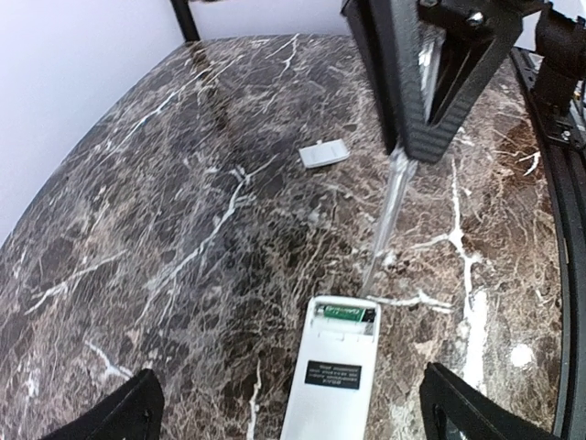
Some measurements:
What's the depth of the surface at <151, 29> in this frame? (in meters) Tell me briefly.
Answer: Roughly 0.593 m.
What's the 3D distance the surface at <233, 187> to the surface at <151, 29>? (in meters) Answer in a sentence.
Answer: That's roughly 0.550 m.
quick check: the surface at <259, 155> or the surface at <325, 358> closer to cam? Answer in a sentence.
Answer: The surface at <325, 358> is the nearer one.
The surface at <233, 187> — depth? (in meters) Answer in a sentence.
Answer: The depth is 0.329 m.
